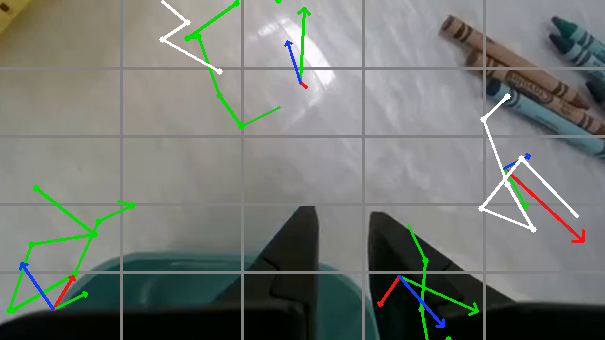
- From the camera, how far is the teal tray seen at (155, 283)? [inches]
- Approximately 7.1 inches
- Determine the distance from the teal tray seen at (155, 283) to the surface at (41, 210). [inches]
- Approximately 2.3 inches
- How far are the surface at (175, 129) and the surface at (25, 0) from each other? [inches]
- Approximately 3.2 inches
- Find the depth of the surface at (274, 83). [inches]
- Approximately 7.6 inches
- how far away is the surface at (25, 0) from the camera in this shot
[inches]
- Approximately 6.7 inches
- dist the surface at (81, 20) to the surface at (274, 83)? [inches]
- Approximately 3.6 inches
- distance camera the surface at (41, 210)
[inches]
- Approximately 7.0 inches
